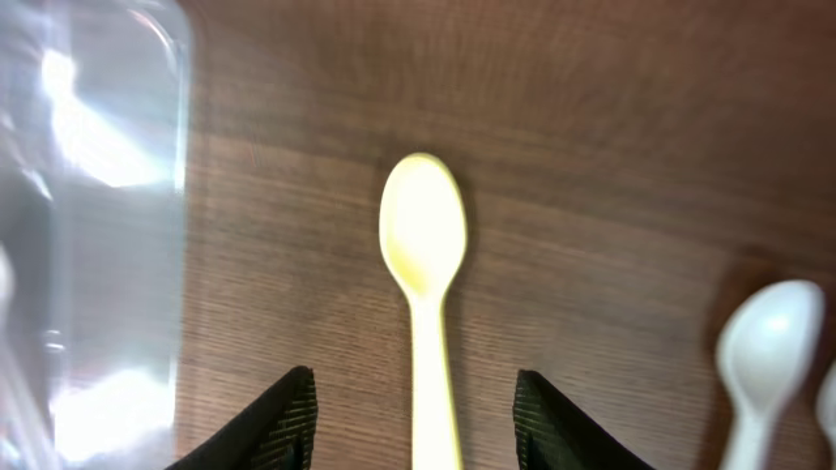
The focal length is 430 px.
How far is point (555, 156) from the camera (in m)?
0.167
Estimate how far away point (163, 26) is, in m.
0.163
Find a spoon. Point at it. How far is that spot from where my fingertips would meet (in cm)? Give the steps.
Where the fingertips would meet: pixel (413, 388), depth ≈ 9.5 cm
Spoon: pixel (771, 332), depth ≈ 16.3 cm
Forward = object depth − fingertip depth = 16.3 − 9.5 = 6.8 cm
Right of the fingertips ≈ 13.9 cm
Down from the fingertips ≈ 0.4 cm
Total distance = √(forward² + right² + down²) = √(6.8² + 13.9² + 0.4²) = 15.5 cm
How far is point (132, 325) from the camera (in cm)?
18.2
